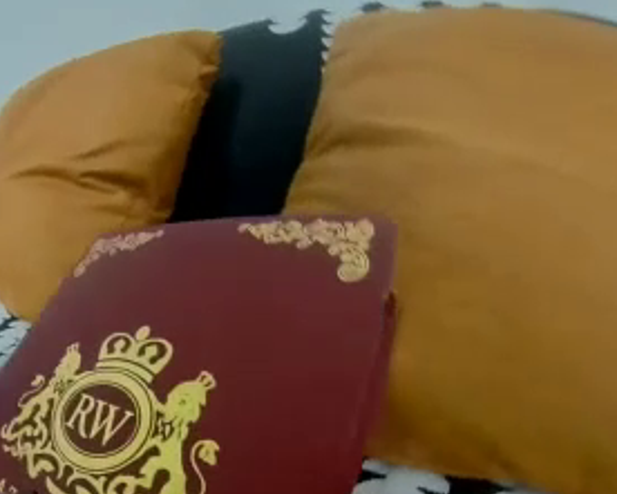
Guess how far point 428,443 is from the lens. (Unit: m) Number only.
0.138
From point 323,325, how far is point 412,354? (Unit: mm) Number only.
60
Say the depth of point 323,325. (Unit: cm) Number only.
10.2
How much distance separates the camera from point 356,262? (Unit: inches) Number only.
4.6
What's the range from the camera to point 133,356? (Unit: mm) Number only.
106
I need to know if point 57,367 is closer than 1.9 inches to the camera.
no
